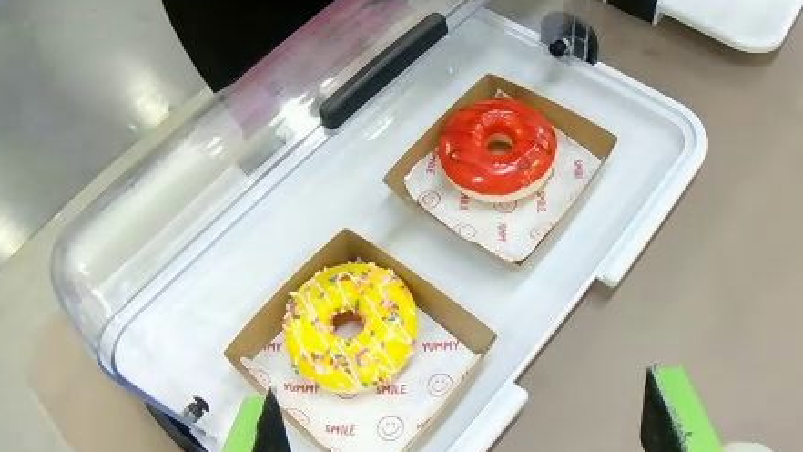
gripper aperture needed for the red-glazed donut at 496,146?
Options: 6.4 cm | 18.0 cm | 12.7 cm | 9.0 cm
9.0 cm
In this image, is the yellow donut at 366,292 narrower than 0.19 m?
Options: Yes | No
Yes
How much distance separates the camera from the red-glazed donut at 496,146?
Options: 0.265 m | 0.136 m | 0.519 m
0.519 m
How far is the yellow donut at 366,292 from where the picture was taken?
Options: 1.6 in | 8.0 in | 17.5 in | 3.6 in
17.5 in
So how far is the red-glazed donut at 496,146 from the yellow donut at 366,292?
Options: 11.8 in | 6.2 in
6.2 in
